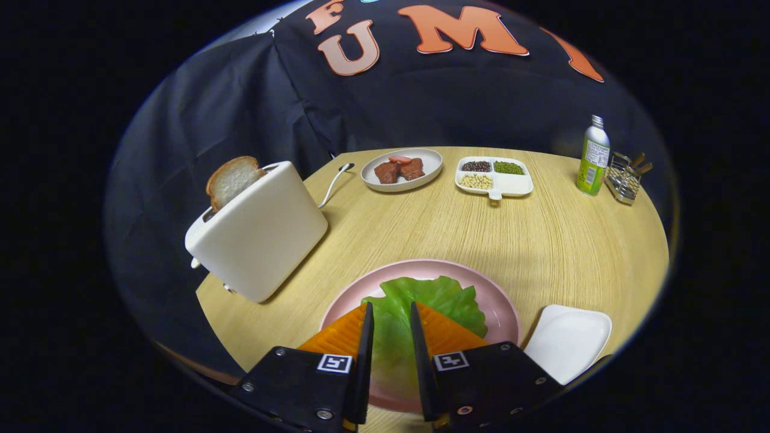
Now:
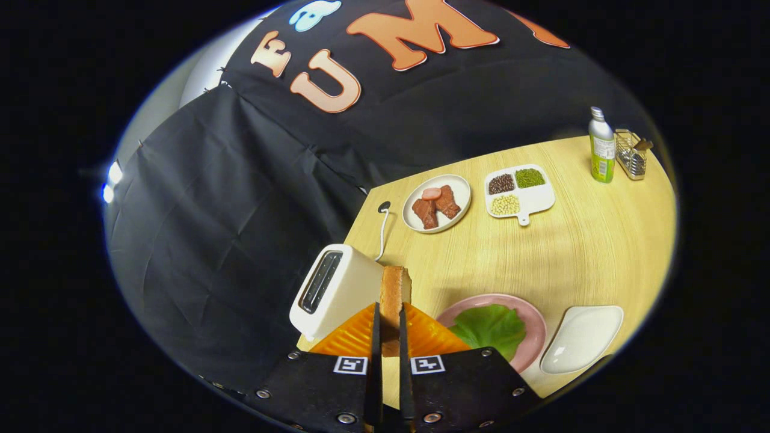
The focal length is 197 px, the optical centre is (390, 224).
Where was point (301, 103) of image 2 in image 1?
[318, 60]
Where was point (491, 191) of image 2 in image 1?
[464, 169]
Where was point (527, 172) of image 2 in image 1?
[508, 164]
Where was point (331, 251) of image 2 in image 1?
[268, 167]
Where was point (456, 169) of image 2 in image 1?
[433, 151]
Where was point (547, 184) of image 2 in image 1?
[527, 176]
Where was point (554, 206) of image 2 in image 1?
[531, 196]
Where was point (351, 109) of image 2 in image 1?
[358, 75]
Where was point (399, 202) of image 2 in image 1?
[363, 164]
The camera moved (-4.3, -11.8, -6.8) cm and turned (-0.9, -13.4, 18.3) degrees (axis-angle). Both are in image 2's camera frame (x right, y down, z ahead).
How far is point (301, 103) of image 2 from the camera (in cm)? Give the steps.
Same point in image 1: (318, 60)
Lens distortion: too large to triangulate
Depth by eye ≈ 68.5 cm
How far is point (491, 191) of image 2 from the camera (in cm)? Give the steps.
Same point in image 1: (464, 169)
Lens distortion: too large to triangulate
Depth by eye ≈ 43.5 cm
